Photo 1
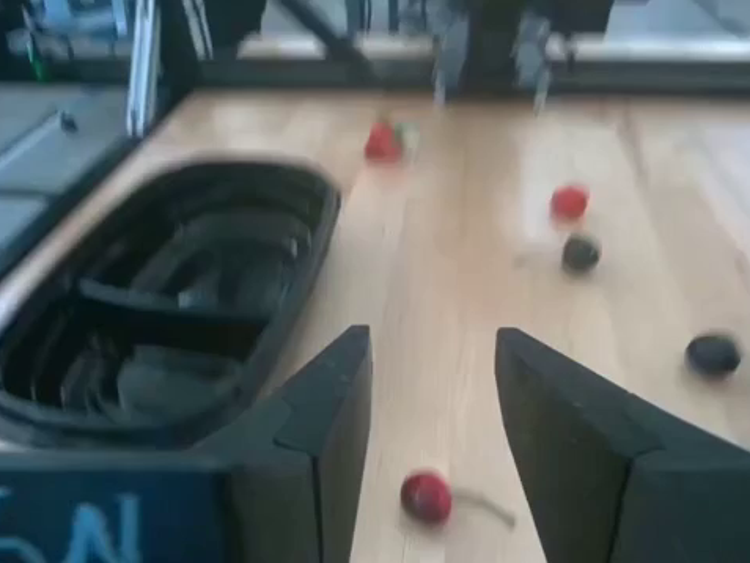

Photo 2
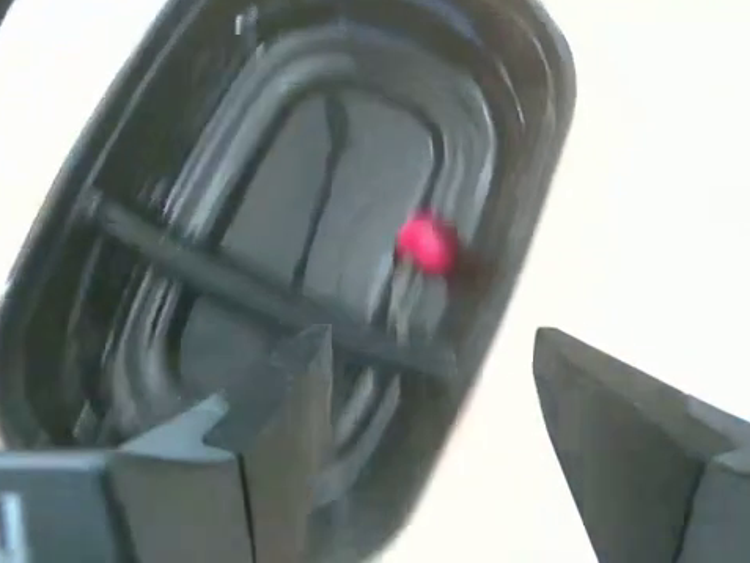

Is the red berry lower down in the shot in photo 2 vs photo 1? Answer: no
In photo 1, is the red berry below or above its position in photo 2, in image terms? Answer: below
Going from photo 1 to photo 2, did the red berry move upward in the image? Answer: yes
